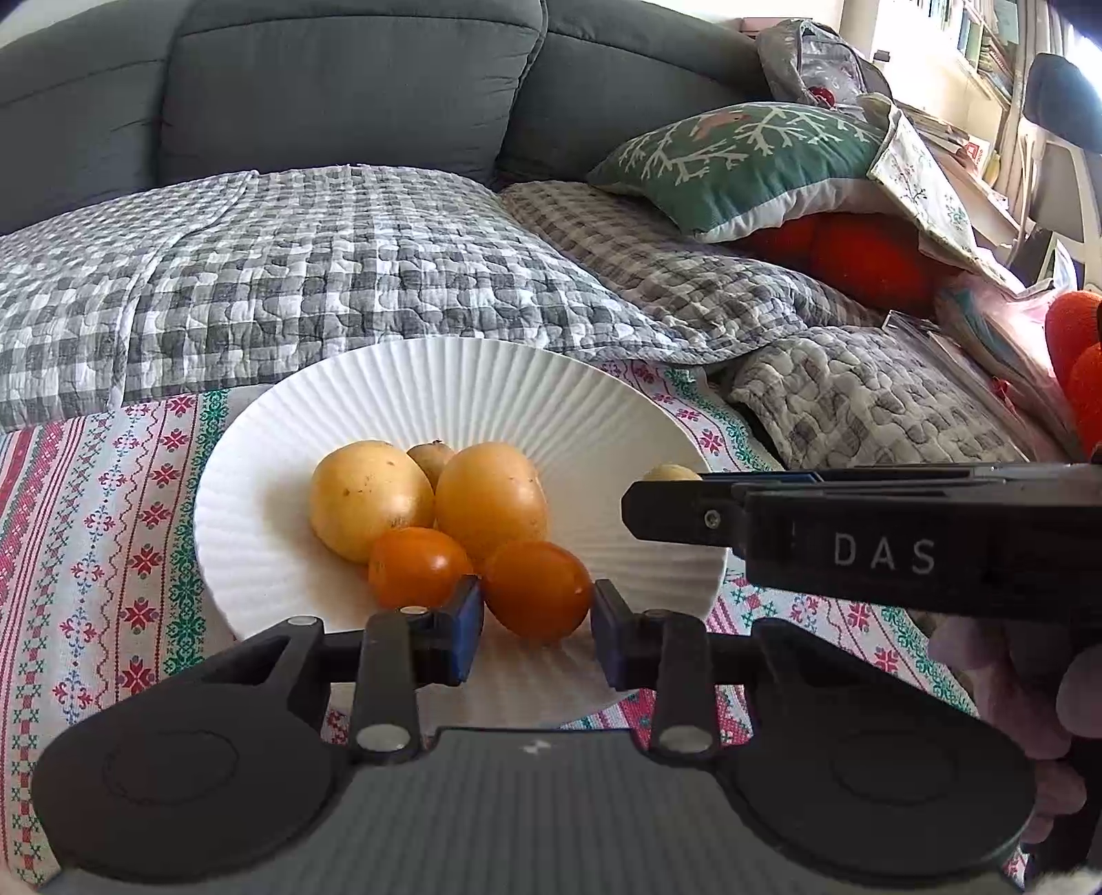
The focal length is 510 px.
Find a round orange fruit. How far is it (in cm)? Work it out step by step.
Pixel: (536, 587)
Edges: (497, 548), (577, 628)
Apparent size = sqrt((577 - 497)**2 + (628 - 548)**2) = 113 px
Physical size ~ 3.4 cm
Depth = focal length * physical size / apparent size = 510 * 3.4 / 113 = 15.3 cm
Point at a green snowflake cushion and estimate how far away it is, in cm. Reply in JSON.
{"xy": [744, 159], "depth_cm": 38.5}
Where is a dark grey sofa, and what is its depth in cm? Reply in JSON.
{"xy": [345, 76], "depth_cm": 53.4}
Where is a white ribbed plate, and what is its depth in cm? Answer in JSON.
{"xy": [593, 414], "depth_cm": 25.7}
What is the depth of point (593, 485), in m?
0.236
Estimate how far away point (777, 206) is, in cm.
39.4
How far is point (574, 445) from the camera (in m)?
0.250
